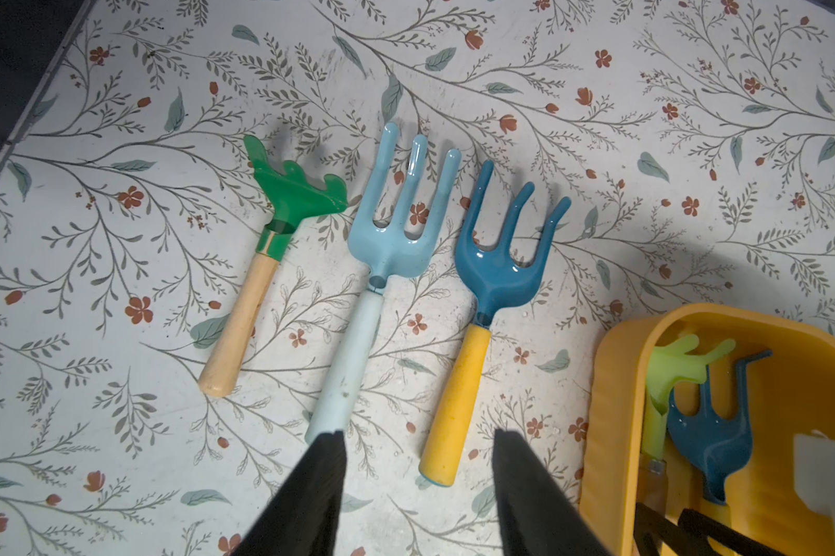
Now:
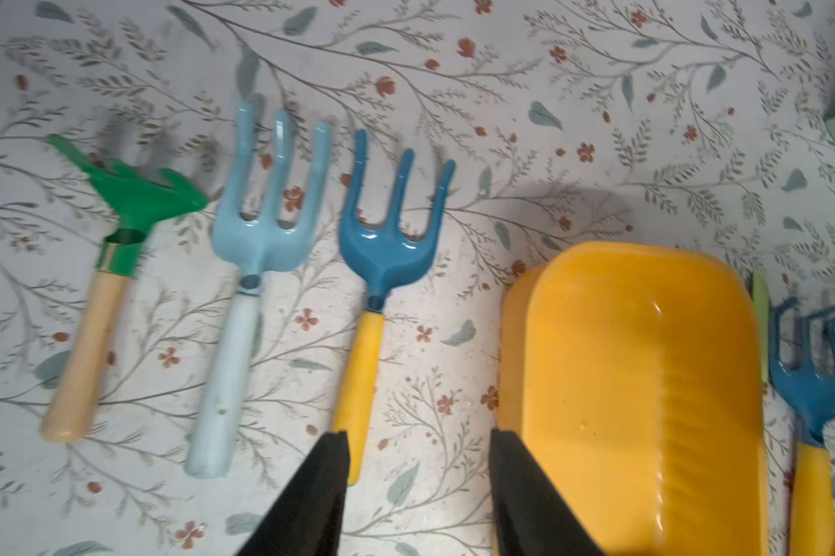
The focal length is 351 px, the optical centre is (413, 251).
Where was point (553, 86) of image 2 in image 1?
[663, 140]
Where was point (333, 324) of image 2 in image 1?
[439, 332]
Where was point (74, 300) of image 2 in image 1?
[228, 275]
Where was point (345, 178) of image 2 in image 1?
[464, 201]
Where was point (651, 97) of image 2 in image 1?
[759, 161]
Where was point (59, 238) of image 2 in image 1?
[224, 220]
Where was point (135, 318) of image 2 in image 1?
[274, 299]
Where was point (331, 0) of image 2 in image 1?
[468, 43]
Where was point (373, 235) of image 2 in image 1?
[485, 256]
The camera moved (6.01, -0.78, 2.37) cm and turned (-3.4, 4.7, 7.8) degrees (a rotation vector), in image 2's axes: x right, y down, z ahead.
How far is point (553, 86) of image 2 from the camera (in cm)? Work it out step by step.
In image 1: (663, 140)
Lens distortion: small, but non-square pixels can throw off triangulation
Estimated depth: about 28.9 cm
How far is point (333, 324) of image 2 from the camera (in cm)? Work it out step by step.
In image 1: (439, 332)
Lens distortion: small
Without the rotation = (439, 332) rotated by (3.4, -4.7, -7.8) degrees = (419, 308)
Shift in x = 419 - 333 = 86 px
Pixels from centre = 419 - 413 = 6 px
Depth = (focal length * move right - pixels from centre * move ahead) / shift = (351 * 6.01 - 6 * 2.37) / 86 = (2109.51 - 14.22) / 86 = 2095.29 / 86 = 24.4 cm
